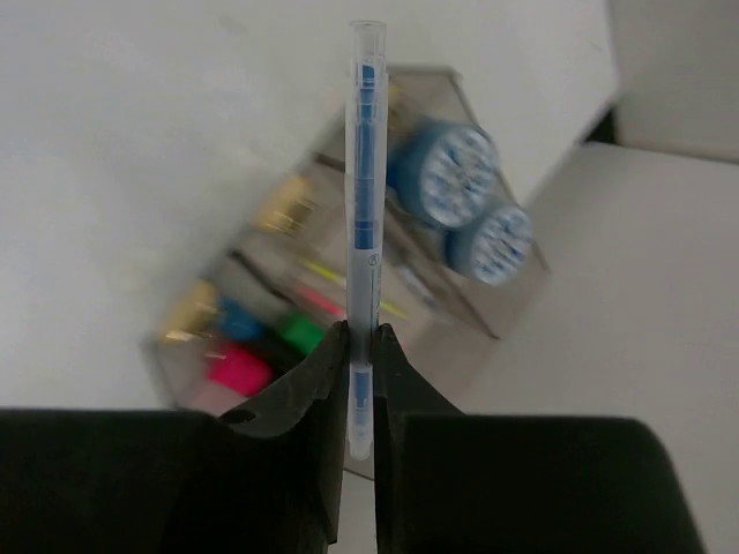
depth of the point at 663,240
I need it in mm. Roughly 422 millimetres.
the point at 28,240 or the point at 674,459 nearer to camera It looks like the point at 28,240 is nearer.
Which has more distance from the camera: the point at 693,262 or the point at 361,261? The point at 693,262, by depth.
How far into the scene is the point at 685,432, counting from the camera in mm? Approximately 328 millimetres.
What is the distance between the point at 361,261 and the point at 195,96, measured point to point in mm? They're about 169 millimetres apart.
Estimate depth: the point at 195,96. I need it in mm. That's 236 millimetres.
